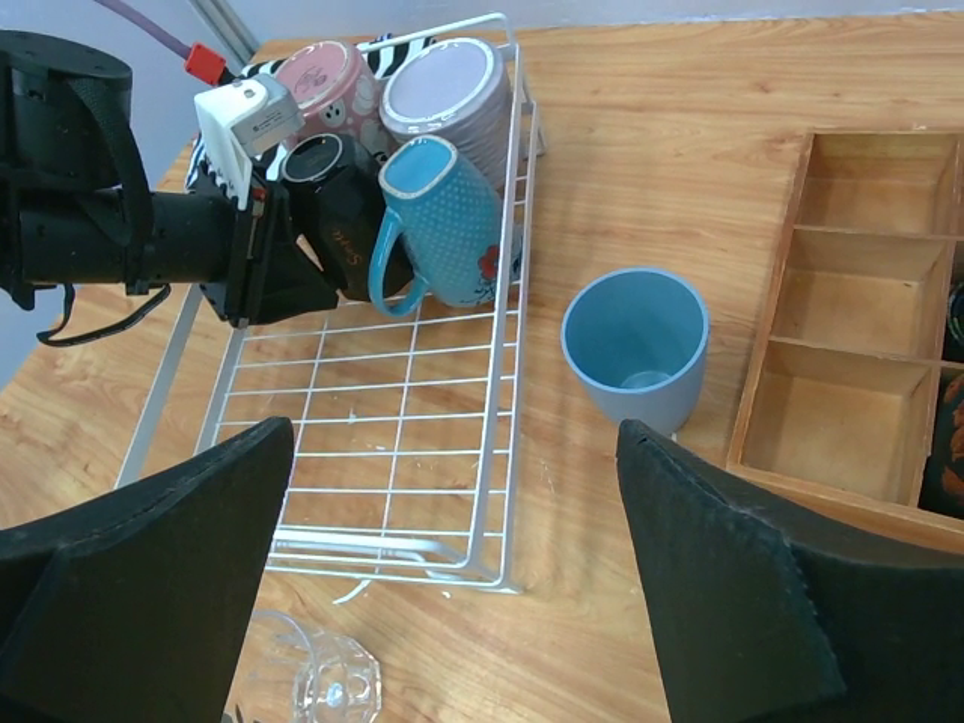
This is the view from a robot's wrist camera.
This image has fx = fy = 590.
Projected onto the approach axis, the distance from the fingertips to the light blue tumbler at [637, 324] comes to 6.9 inches.
Aligning the TCP with the pink mug at [329, 79] requires a shift to the left.
From where the picture was taken, the dark mug at [329, 172] is about 15.2 inches away.
The horizontal offset in the image from the tool tip to the light blue tumbler at [637, 324] is 4.2 inches to the right.
With respect to the fingers, the wooden tray at [835, 420] is located on the right.
